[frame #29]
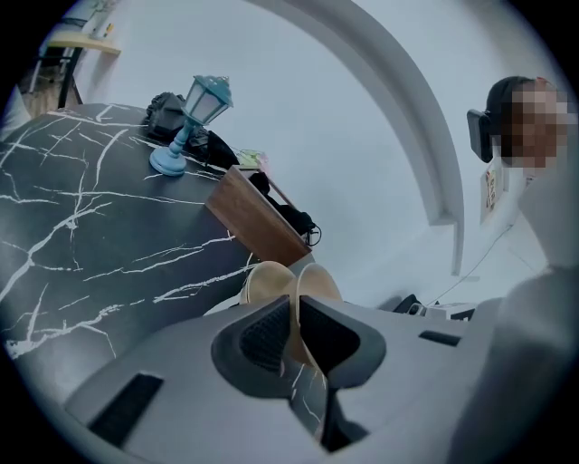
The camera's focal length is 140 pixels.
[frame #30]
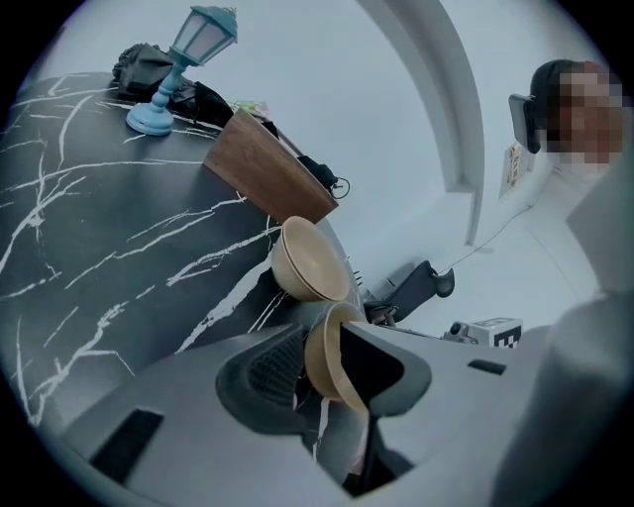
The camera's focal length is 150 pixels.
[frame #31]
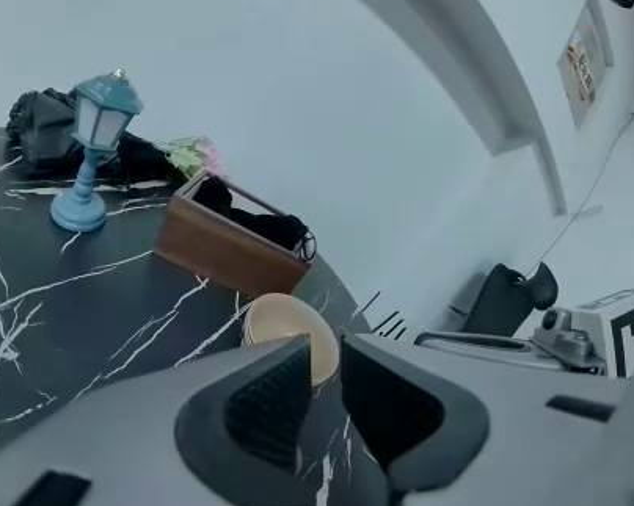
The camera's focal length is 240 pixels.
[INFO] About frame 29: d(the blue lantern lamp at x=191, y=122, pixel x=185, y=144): 15.9 cm.
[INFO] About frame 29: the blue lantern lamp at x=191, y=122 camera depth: 15.4 cm.
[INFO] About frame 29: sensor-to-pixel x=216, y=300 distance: 14.8 cm.
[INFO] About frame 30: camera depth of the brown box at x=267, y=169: 18.4 cm.
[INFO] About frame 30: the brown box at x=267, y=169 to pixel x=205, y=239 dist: 12.4 cm.
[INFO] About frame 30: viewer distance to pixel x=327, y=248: 22.9 cm.
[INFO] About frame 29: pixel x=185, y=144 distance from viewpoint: 26.0 cm.
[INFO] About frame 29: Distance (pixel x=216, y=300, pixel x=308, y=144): 55.6 cm.
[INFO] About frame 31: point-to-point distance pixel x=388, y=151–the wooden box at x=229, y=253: 57.4 cm.
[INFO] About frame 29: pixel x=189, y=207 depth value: 19.5 cm.
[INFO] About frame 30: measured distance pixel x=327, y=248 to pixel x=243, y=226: 12.4 cm.
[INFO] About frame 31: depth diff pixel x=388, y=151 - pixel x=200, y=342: 41.2 cm.
